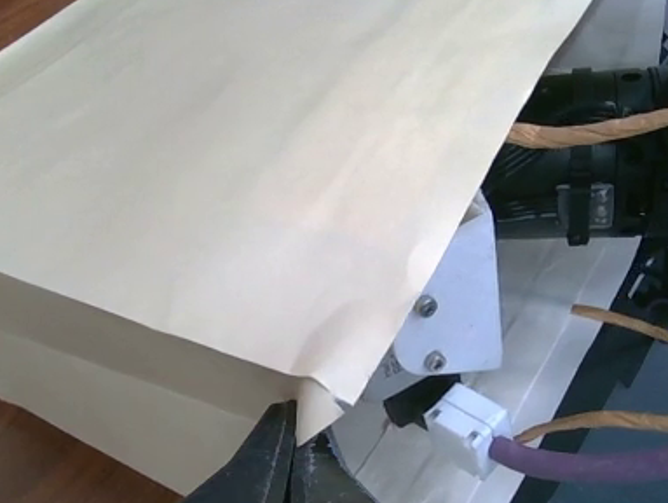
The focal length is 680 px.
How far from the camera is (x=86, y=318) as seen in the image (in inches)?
6.39

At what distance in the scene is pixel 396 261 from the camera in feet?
0.440

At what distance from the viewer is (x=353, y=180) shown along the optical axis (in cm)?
15.7

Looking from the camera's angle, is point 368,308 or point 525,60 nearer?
point 368,308

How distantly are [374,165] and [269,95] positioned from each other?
0.053 m

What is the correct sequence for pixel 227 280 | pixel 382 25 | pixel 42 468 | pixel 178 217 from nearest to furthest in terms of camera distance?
1. pixel 227 280
2. pixel 178 217
3. pixel 382 25
4. pixel 42 468

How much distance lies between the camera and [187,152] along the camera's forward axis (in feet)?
0.618

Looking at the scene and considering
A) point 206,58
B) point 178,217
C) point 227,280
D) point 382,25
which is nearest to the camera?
point 227,280

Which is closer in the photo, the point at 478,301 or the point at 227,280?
the point at 227,280

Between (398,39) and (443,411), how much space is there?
0.105 metres

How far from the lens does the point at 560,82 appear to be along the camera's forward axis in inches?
8.70

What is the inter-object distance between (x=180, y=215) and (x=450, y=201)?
6.7cm

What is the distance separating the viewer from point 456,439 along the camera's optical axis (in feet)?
0.588

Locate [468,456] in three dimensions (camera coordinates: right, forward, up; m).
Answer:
(0.036, 0.179, -0.055)

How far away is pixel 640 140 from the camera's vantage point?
0.208 m

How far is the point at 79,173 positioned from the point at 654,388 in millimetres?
476

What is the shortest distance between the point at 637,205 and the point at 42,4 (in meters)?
0.372

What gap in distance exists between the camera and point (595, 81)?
0.710ft

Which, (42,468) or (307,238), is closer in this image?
(307,238)

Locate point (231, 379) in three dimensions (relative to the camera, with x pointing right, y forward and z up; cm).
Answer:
(-2.1, 13.8, -2.6)

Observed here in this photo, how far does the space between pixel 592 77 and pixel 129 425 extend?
0.579ft

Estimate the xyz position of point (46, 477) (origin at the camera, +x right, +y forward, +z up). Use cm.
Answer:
(-14.8, 33.9, -11.6)

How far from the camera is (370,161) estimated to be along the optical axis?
160 mm
